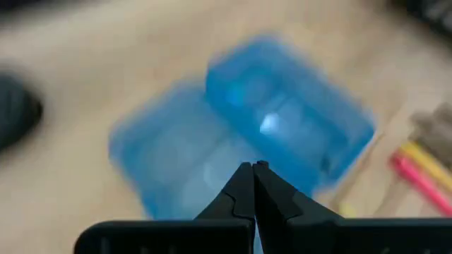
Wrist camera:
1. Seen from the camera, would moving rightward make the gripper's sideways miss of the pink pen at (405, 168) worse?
no
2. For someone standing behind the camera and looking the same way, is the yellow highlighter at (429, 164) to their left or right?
right
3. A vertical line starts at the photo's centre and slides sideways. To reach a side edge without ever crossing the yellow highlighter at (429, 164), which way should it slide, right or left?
left
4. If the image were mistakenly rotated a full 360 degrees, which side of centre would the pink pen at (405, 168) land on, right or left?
right
